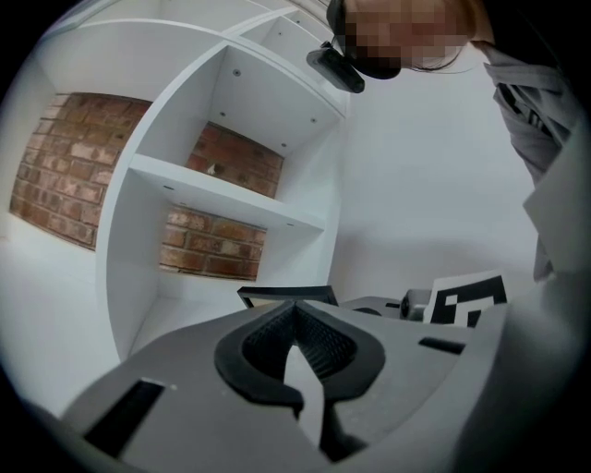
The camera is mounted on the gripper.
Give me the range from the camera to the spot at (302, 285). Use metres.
0.223 metres.
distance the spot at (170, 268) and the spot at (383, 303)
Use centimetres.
49.2 centimetres.
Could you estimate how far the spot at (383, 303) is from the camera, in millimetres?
128 millimetres.
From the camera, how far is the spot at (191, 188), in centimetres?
12.6 centimetres.
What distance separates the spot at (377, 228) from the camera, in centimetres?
46.8 centimetres.
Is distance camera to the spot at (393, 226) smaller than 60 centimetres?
Yes.
